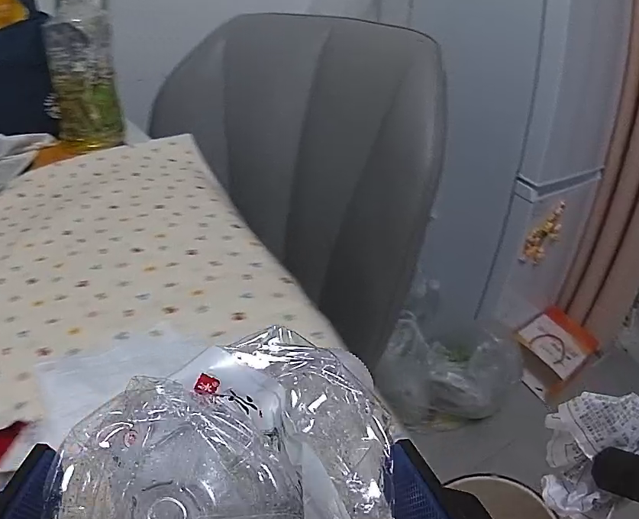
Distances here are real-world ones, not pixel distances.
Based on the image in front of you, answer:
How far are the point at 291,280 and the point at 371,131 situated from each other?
12.59 inches

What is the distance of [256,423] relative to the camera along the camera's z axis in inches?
4.34

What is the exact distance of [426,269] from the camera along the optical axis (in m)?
1.290

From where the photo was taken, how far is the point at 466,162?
1.075m

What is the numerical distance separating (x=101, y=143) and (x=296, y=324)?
0.408m

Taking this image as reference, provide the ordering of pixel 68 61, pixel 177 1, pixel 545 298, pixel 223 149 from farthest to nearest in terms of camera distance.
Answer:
1. pixel 545 298
2. pixel 177 1
3. pixel 223 149
4. pixel 68 61

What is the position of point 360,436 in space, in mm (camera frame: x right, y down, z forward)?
(12, 47, 121)

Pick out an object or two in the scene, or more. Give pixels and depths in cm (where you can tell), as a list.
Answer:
- dotted tablecloth (99, 262): 34.1 cm
- crushed clear plastic bottle (214, 491)

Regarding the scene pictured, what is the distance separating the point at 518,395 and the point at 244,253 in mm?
1124

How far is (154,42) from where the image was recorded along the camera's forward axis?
35.22 inches

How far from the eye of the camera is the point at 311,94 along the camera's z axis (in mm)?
667

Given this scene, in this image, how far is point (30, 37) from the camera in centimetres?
49.0

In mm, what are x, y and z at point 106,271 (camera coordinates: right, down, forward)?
(-161, 6, 332)

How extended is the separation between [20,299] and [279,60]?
0.532m

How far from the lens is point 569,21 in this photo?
29.03 inches

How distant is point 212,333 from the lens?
28.7 centimetres

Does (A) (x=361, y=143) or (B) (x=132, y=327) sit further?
(A) (x=361, y=143)

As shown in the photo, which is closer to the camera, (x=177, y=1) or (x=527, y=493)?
(x=527, y=493)
